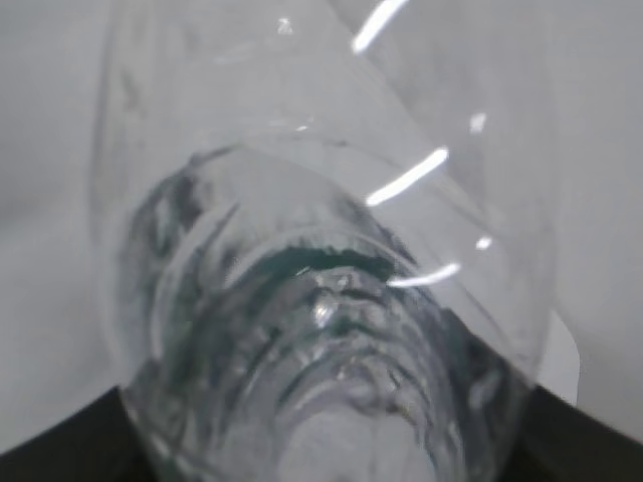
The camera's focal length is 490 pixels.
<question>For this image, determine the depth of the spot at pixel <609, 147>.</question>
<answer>Its depth is about 44.0 cm.</answer>
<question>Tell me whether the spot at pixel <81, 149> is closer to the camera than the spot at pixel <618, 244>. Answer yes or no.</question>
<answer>yes</answer>
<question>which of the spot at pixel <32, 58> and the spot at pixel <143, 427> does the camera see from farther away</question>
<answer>It's the spot at pixel <32, 58>.</answer>
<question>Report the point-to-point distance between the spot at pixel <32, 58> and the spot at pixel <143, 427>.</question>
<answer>Roughly 24.7 cm in a straight line.</answer>
